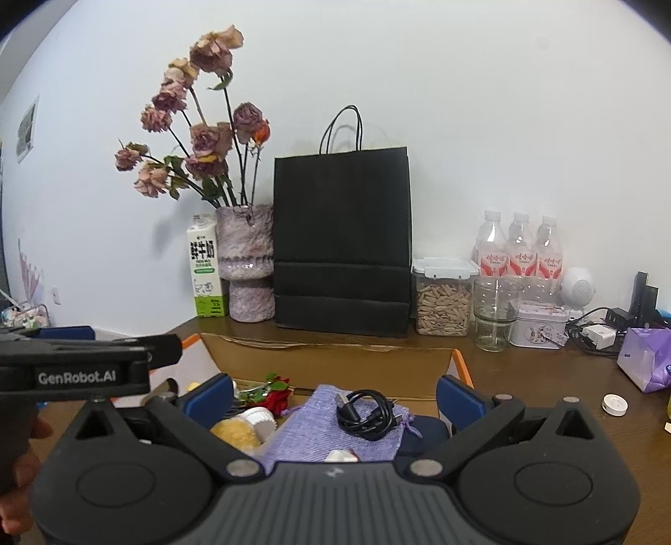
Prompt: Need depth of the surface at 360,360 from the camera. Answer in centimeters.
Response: Around 35.1 cm.

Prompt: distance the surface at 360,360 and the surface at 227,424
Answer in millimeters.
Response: Around 168 mm.

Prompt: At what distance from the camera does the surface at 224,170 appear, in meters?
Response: Around 0.500 m.

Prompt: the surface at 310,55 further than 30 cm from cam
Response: Yes.

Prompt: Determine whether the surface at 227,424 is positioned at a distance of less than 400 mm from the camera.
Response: Yes.

